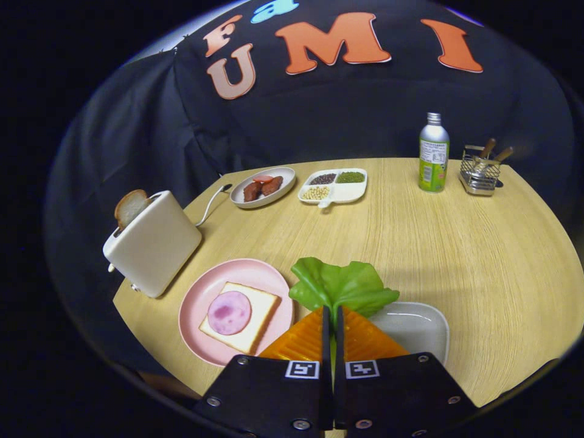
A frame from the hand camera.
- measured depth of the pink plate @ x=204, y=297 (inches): 12
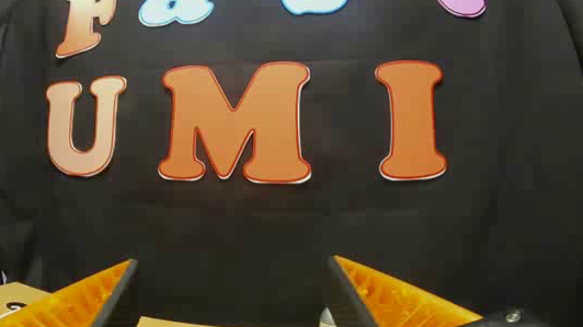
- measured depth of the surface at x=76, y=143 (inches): 36
